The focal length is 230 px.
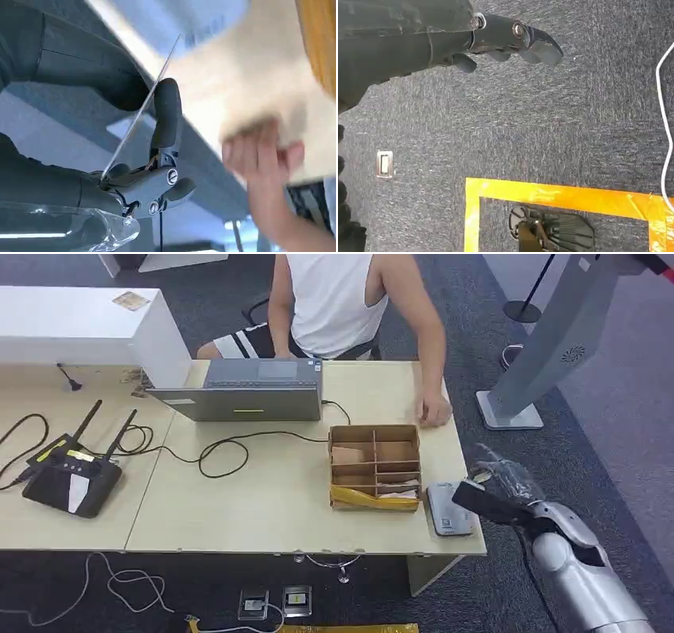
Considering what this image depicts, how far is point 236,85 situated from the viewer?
28.2 cm

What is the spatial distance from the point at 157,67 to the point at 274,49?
12.3 cm

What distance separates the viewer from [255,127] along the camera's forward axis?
13.78 inches

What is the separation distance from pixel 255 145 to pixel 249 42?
149 millimetres

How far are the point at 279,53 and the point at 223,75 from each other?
6.0cm

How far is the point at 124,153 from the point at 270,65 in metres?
1.38

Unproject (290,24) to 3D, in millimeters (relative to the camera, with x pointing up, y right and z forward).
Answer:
(97, 117, 228)

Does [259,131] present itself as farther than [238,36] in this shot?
Yes

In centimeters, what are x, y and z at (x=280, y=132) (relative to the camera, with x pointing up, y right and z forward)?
(-0.9, 17.1, 36.2)

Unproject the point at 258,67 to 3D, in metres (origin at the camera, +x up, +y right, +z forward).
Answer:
(0.065, 0.100, 0.265)

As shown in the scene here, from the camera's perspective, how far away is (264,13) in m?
0.22

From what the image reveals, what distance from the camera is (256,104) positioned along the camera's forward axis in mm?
311

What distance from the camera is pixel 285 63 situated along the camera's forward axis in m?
0.26

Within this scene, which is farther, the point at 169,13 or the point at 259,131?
the point at 259,131

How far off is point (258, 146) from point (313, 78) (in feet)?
0.34

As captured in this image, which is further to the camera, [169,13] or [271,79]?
[271,79]

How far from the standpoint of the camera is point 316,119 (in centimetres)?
34.3

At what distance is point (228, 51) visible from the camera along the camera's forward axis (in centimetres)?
24.3

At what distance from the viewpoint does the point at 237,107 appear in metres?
0.31

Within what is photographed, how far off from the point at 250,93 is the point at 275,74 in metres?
0.04

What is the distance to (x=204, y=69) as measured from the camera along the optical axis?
25.7 centimetres
